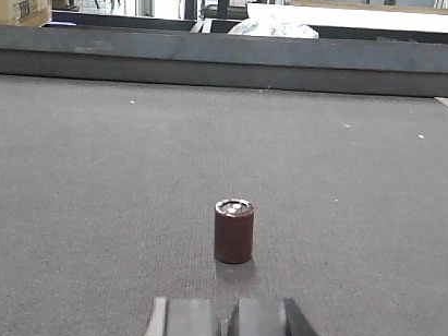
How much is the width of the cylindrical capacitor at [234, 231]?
2.9 centimeters
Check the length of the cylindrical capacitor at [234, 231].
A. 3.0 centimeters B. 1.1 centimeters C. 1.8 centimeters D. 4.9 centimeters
D
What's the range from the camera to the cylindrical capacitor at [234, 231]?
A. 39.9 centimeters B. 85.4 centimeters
A
